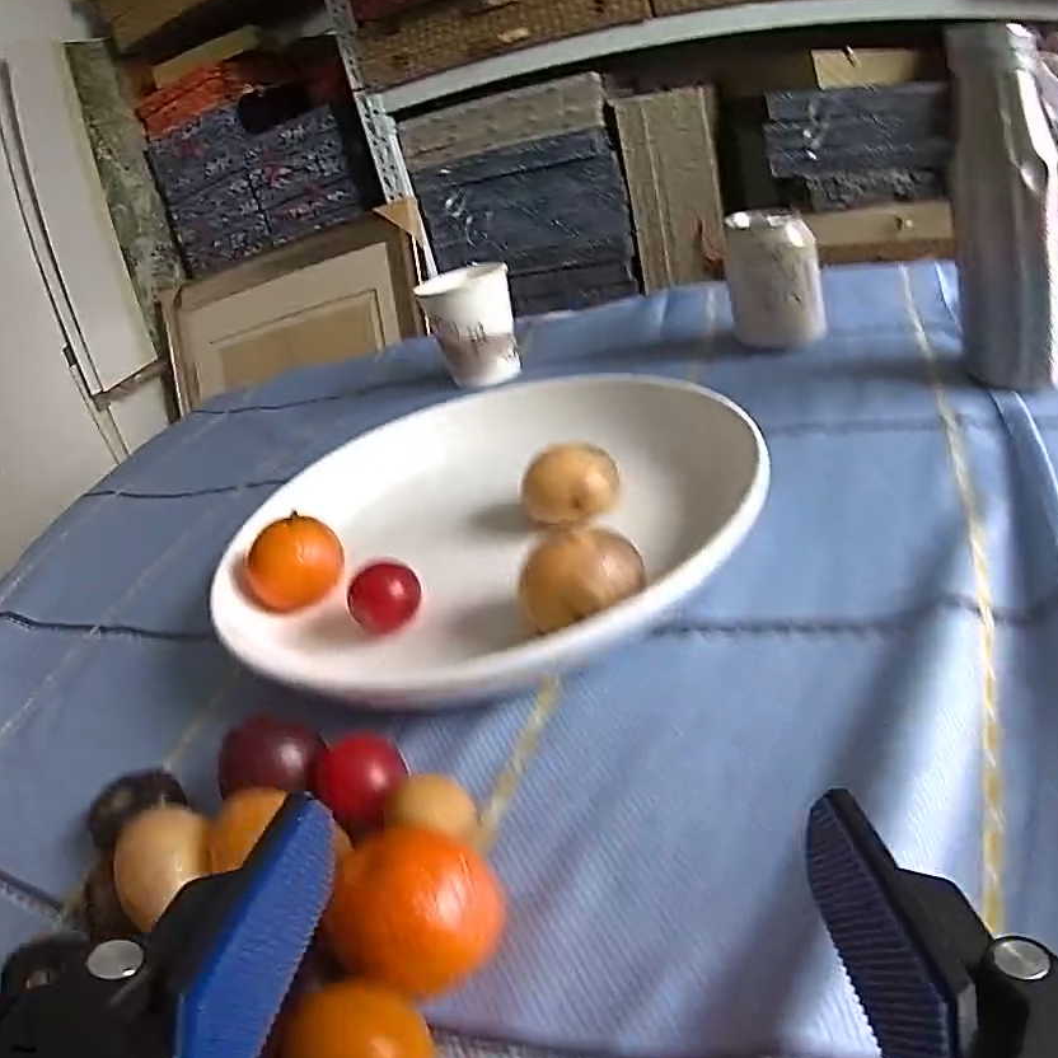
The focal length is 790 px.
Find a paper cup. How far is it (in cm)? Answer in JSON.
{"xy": [466, 308], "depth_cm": 54.5}
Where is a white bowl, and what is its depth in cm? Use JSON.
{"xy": [424, 492], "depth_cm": 42.8}
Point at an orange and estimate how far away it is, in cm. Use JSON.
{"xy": [352, 1048], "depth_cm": 15.0}
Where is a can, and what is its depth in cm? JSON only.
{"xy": [769, 244], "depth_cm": 46.3}
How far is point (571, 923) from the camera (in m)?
0.202
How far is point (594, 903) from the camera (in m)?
0.206
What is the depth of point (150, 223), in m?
1.476
